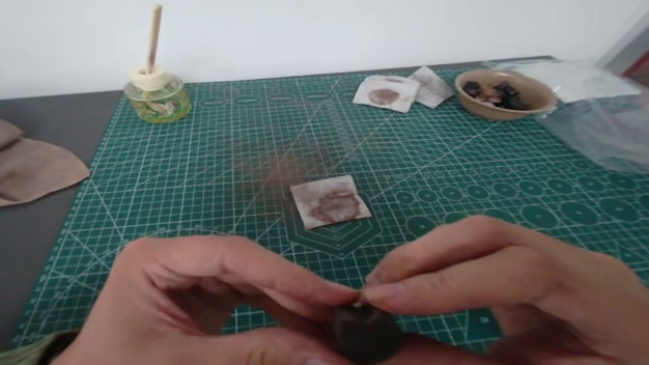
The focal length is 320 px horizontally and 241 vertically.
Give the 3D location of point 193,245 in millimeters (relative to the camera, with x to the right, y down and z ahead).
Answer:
(-55, 34, 137)

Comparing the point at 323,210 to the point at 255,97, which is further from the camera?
the point at 255,97

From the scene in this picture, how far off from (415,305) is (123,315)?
10.9 cm

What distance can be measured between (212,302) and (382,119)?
0.333 meters

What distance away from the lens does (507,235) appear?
0.410 ft

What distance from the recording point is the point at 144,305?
0.135 metres

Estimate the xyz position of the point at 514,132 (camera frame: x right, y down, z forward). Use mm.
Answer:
(229, -84, 420)

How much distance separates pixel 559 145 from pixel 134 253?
45.6cm

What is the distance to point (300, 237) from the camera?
11.98 inches

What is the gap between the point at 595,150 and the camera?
15.17 inches

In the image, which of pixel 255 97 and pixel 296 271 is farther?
pixel 255 97

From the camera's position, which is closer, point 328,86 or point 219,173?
point 219,173

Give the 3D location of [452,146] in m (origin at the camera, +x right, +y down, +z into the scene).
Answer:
(0.147, -0.059, 0.396)

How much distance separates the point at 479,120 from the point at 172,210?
0.392 meters

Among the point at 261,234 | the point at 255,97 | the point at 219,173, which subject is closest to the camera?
the point at 261,234

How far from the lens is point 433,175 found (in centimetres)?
36.3

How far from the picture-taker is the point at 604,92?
42.0 cm

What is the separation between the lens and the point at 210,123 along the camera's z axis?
15.25 inches

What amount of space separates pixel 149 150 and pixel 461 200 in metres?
0.342

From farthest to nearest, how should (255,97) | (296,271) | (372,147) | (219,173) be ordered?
(255,97)
(372,147)
(219,173)
(296,271)

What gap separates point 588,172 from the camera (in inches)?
15.19

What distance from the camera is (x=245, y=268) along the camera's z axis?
0.429 ft

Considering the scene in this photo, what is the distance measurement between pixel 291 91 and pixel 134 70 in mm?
209
